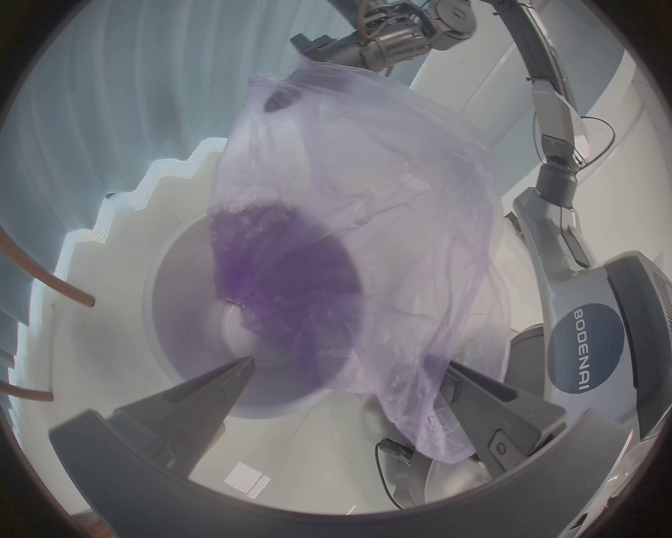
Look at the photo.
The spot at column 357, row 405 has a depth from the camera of 33.9 centimeters.
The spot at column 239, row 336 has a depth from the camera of 33.1 centimeters.
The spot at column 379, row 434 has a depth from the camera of 31.5 centimeters.
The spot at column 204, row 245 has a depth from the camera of 20.0 centimeters.
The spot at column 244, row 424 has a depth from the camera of 26.1 centimeters.
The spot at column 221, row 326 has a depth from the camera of 32.1 centimeters.
